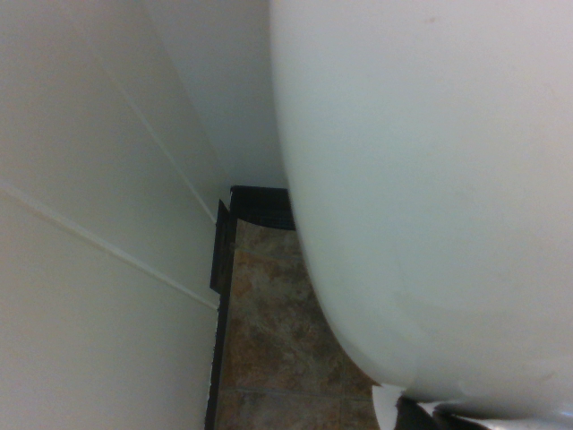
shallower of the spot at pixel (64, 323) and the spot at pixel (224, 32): the spot at pixel (64, 323)
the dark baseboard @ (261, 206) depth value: 75.0 cm
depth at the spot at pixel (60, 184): 31.9 cm
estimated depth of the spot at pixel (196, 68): 50.6 cm
